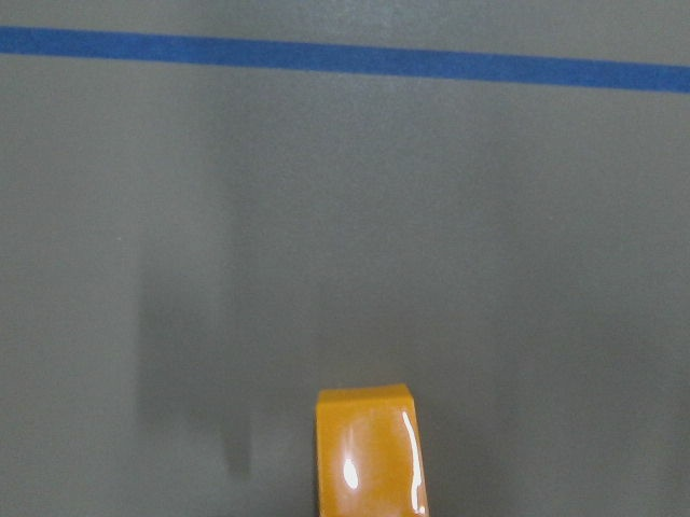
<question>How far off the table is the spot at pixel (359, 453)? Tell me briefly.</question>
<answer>The spot at pixel (359, 453) is 0.028 meters above the table.</answer>
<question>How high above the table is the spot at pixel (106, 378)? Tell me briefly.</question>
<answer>Relative to the table, the height of the spot at pixel (106, 378) is 0.000 meters.</answer>
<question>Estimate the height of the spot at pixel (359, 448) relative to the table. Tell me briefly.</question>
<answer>The spot at pixel (359, 448) is 0.027 meters above the table.</answer>
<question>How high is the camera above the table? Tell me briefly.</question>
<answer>The lens's height over the table is 0.177 meters.</answer>
